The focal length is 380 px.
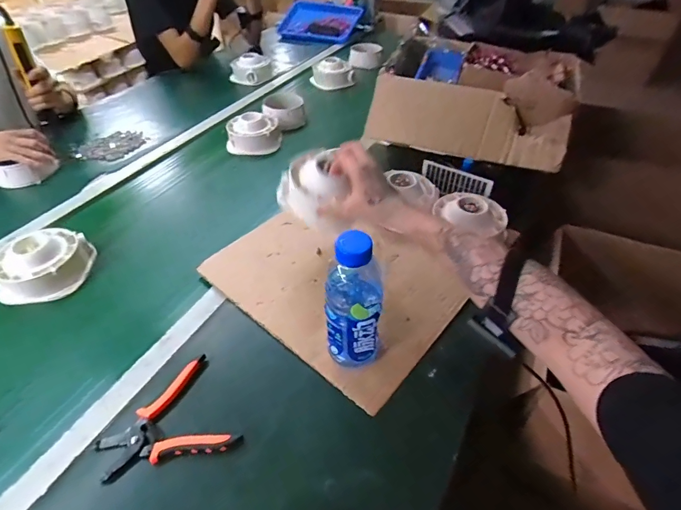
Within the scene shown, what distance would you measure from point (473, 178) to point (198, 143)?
69.1cm

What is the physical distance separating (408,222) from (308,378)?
24.9cm

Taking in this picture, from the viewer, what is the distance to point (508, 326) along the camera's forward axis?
0.440 meters

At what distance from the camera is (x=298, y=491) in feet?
1.345

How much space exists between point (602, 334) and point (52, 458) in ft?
2.038

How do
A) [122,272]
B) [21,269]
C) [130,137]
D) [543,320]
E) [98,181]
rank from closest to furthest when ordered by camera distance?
[543,320], [21,269], [122,272], [98,181], [130,137]

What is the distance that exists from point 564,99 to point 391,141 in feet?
1.164

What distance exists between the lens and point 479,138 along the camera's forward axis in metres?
0.803

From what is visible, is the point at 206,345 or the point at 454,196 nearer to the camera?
the point at 206,345

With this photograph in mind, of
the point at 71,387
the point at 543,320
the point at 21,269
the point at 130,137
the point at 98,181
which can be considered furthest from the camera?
the point at 130,137

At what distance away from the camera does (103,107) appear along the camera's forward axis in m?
1.146

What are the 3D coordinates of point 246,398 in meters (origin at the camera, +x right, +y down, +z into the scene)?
(-0.121, 0.184, 0.488)

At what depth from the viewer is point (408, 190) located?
2.298 ft

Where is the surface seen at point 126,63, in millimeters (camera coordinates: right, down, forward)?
(-1040, -933, 1850)

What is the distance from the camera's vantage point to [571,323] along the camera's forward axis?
1.275 ft

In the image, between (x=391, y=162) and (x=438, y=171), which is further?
(x=391, y=162)

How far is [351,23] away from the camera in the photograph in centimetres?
157.7

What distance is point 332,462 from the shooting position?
429mm

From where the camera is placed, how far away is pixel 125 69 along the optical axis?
6.065 ft

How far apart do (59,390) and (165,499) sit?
24.8 centimetres

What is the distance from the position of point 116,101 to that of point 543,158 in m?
1.209

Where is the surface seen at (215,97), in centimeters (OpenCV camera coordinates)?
(-48.5, -61.0, 147.4)

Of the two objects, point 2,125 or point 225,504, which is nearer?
point 225,504
